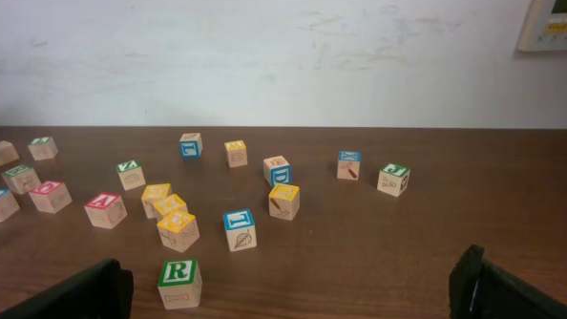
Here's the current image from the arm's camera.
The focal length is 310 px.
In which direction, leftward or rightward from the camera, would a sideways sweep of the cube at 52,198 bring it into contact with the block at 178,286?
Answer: rightward
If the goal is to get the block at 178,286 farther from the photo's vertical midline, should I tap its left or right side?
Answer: right
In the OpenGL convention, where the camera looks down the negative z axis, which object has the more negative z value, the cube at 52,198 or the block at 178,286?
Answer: the cube
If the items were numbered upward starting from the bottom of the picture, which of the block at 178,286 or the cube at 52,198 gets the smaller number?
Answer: the block
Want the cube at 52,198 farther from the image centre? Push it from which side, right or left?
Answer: right
